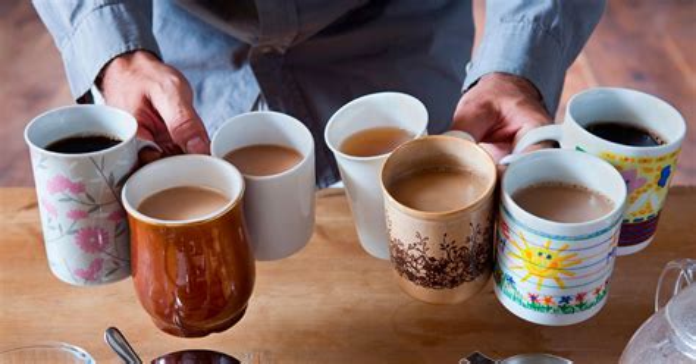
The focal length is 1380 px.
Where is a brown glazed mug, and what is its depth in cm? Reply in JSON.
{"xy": [190, 250], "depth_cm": 91.6}
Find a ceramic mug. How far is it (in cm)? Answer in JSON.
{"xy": [624, 157], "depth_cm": 95.9}
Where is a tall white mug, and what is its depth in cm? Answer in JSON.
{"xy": [370, 166], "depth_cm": 97.2}
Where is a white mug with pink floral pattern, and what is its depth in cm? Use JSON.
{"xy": [84, 193], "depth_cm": 94.8}
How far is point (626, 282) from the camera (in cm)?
102.6
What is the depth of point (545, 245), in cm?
90.8
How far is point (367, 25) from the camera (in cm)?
125.0
